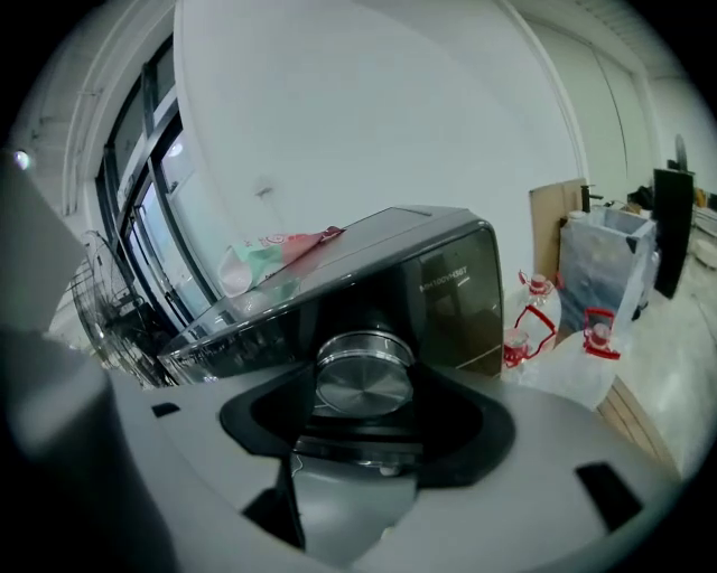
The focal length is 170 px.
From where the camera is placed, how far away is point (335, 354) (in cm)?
8.7

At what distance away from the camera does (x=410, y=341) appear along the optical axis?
0.358 ft

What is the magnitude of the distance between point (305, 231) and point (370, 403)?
2.826 ft

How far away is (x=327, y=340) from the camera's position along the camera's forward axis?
0.112 m

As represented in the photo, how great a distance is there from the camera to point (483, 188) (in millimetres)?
668

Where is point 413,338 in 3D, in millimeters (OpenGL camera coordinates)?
(34, -37, -106)

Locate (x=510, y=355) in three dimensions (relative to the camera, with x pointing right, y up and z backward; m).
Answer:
(0.351, -0.173, -0.306)

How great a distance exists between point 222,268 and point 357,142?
747 mm

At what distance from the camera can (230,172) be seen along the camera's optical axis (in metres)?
0.688

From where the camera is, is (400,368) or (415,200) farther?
(415,200)

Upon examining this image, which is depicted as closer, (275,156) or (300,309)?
(300,309)

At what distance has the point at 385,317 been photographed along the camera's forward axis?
105 mm

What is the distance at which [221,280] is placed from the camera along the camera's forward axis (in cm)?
25.4

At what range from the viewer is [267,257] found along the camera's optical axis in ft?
0.803

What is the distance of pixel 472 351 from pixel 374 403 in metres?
0.076

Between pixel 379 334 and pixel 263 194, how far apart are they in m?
0.961

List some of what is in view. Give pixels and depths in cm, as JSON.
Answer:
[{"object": "dial", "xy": [362, 381], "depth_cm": 8.6}]

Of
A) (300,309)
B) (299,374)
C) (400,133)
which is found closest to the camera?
(299,374)
